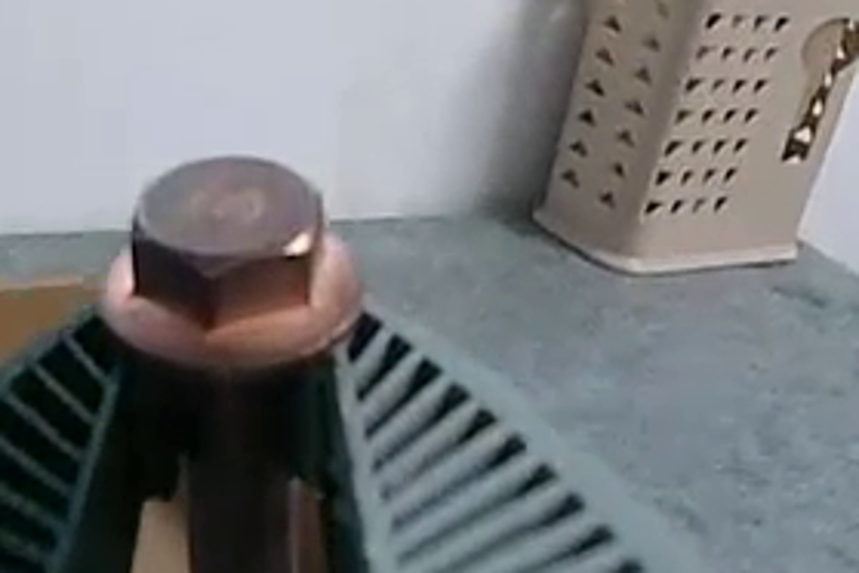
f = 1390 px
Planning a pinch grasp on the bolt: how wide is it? about 0.015 m
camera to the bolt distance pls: about 0.110 m
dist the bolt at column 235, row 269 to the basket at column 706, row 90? about 0.588 m
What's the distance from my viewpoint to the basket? about 0.661 m
